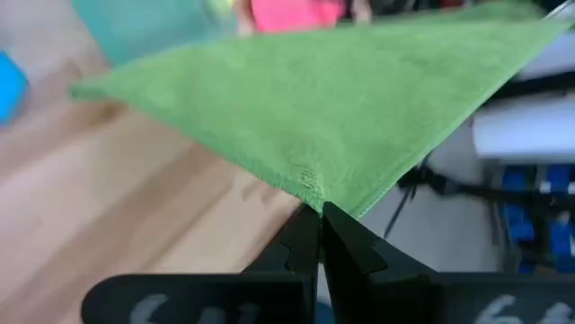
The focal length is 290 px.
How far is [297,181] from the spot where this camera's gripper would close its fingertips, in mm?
25

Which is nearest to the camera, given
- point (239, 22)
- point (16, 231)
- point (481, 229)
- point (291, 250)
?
point (291, 250)

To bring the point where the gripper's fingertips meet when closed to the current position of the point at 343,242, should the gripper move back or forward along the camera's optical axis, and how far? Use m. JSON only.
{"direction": "back", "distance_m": 0.037}

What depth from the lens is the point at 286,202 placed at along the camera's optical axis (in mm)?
598

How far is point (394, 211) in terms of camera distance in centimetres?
275.6

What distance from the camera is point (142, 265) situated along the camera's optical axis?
1.324ft

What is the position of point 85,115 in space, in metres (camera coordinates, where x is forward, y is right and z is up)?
(0.359, -0.255, 0.062)

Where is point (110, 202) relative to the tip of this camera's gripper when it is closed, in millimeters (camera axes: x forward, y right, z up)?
(268, -245, -29)

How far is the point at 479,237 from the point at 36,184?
17.360 feet

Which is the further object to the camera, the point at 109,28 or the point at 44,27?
the point at 109,28

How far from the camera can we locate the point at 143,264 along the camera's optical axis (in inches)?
15.92

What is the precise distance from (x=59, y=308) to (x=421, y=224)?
322.1 centimetres

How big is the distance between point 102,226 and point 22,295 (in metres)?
0.10

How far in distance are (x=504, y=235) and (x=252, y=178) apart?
531.9 cm

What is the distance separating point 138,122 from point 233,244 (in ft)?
0.82

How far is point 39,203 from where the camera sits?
12.91 inches

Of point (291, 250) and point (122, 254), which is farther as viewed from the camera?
point (122, 254)

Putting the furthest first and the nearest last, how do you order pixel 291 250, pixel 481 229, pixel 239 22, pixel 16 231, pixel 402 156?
1. pixel 481 229
2. pixel 239 22
3. pixel 16 231
4. pixel 402 156
5. pixel 291 250

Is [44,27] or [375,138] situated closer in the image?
[375,138]

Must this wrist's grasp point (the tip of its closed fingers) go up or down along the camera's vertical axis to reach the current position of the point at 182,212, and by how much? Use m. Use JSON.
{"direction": "down", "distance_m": 0.054}

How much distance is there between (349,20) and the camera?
0.73 m

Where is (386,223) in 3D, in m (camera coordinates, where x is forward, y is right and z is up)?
(2.639, 0.878, -0.529)

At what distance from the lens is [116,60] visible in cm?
38.3

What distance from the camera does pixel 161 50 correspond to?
425mm

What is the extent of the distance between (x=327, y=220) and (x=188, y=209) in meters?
0.40

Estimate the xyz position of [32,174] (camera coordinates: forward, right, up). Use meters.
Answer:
(0.324, -0.290, -0.010)

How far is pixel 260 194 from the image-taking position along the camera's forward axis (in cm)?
55.1
